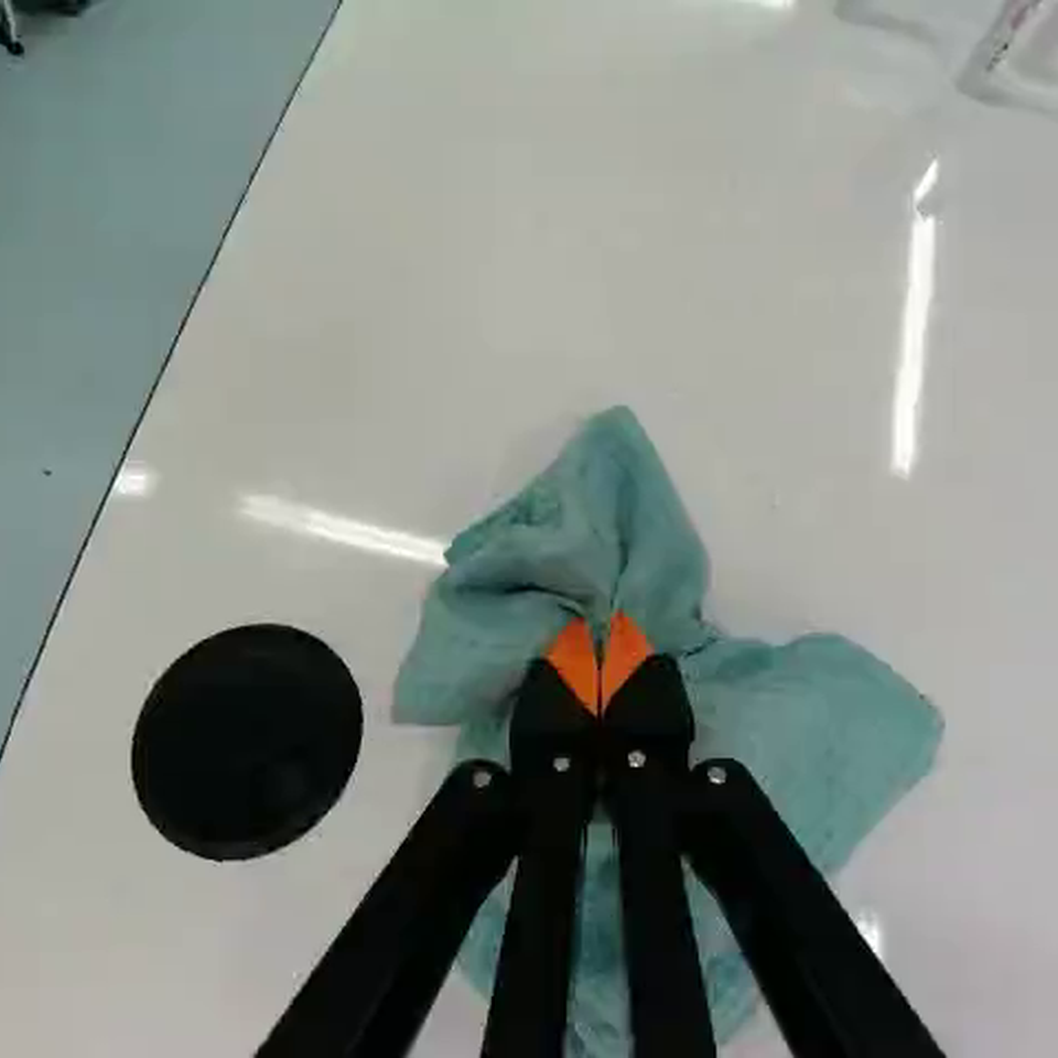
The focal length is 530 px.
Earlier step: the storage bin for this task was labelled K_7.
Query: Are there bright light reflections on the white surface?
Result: Yes, bright streaks of light are reflected on it.
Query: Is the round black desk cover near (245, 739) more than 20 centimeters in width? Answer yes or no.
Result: no
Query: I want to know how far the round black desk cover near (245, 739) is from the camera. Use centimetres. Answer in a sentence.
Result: The round black desk cover near (245, 739) has a depth from the camera of 20.9 centimeters.
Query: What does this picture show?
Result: A black gripper with orange tips is at a crumpled teal cloth on a glossy white surface, with a round black object to the left.
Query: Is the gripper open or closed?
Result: The gripper is closed, with its tips together.
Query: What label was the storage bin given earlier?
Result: K_7
